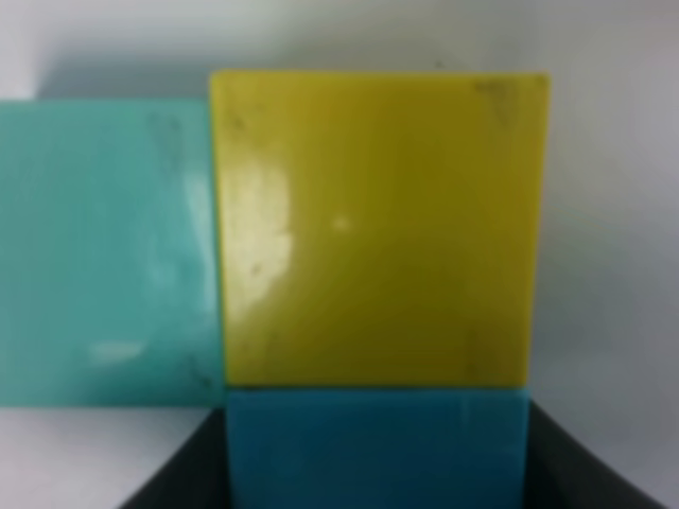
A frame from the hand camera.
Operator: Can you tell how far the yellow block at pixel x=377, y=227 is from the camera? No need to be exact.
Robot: 8cm
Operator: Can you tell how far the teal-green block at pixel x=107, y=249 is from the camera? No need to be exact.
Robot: 8cm
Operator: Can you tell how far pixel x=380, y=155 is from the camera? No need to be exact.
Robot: 8cm
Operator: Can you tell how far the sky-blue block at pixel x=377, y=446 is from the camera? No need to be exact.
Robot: 9cm
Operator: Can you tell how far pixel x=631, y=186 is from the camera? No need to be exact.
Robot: 12cm
